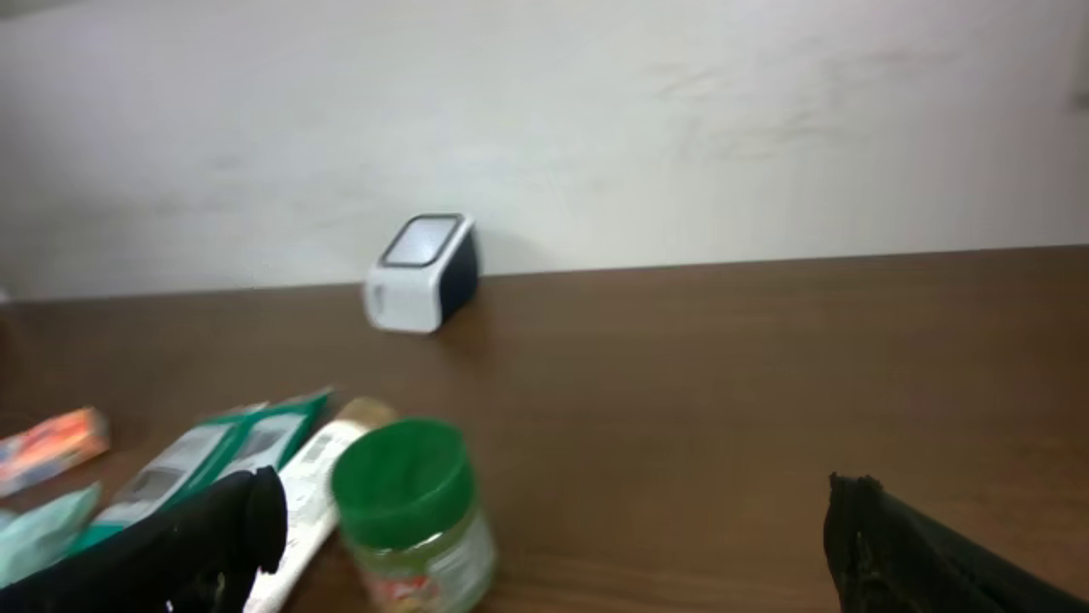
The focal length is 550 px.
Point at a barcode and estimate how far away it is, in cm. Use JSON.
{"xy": [324, 440], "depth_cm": 34.9}
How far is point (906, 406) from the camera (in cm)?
36.7
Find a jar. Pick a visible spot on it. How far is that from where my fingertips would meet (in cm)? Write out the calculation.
Where the fingertips would meet: pixel (538, 507), depth ≈ 9.5 cm
Jar: pixel (414, 525), depth ≈ 24.1 cm
Ahead = object depth - fingertip depth = 24.1 - 9.5 = 14.6 cm
Right of the fingertips ≈ -5.5 cm
Down from the fingertips ≈ 6.2 cm
Total distance = √(ahead² + right² + down²) = √(14.6² + (-5.5)² + 6.2²) = 16.8 cm
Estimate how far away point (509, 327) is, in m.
0.551
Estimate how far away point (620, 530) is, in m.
0.312
